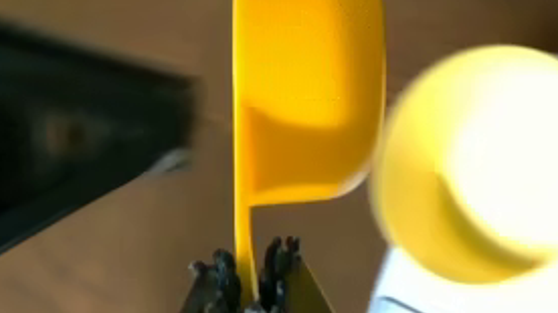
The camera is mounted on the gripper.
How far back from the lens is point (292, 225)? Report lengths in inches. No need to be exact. 20 in
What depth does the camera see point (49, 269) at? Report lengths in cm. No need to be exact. 74 cm
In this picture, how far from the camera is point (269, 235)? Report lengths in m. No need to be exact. 0.52 m
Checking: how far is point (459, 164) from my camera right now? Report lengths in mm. 374 mm
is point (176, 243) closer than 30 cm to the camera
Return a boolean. false
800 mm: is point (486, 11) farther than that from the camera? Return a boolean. false
